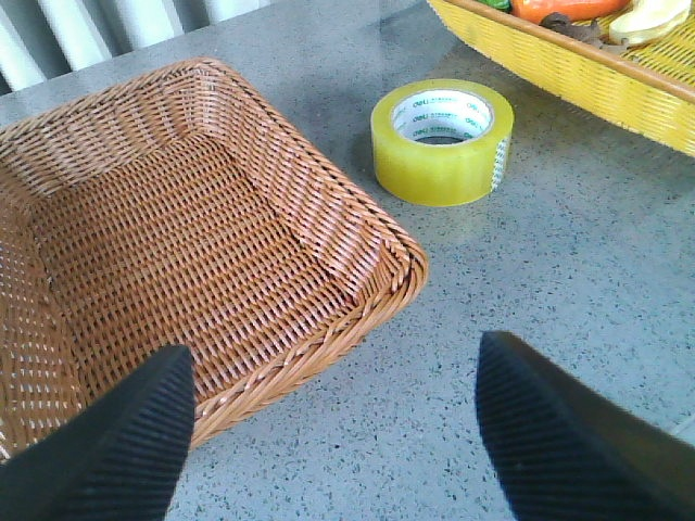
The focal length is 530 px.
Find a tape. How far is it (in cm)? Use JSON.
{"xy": [464, 113], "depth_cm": 44.0}
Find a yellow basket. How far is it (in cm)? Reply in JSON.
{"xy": [641, 91], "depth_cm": 38.3}
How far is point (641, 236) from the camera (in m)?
0.371
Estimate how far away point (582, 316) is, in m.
0.334
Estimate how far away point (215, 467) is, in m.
0.293
